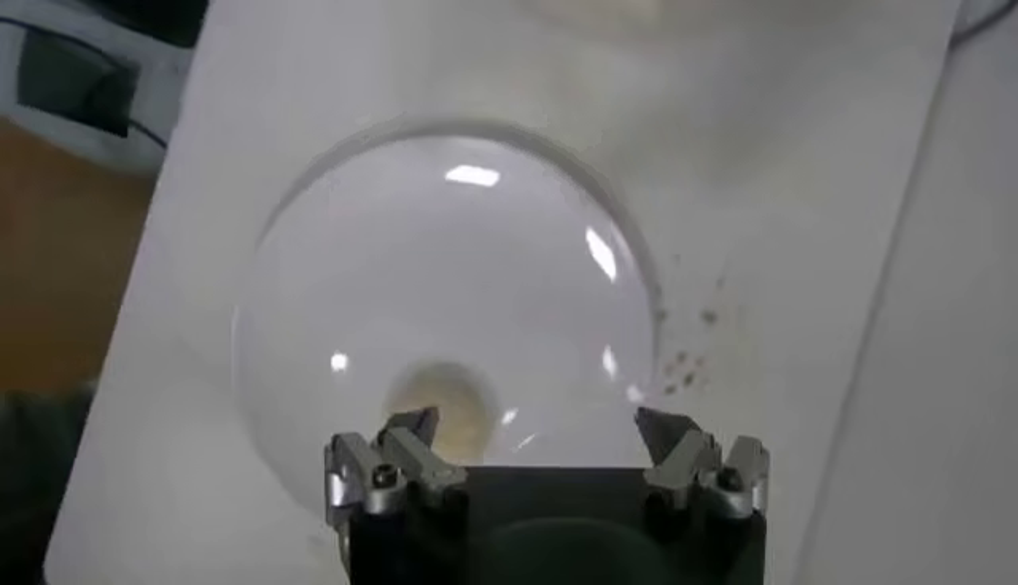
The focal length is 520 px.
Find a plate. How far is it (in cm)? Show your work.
Position in the image: (382, 272)
Edge pixels: (233, 336), (655, 278)
Size in the image = sqrt((655 - 233)^2 + (336 - 278)^2) = 426 px
Real size ≈ 33.4 cm
Depth = focal length * real size / size in the image = 520 * 33.4 / 426 = 40.8 cm
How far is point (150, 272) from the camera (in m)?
0.380
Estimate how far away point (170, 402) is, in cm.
38.6
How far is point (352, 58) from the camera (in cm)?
39.2
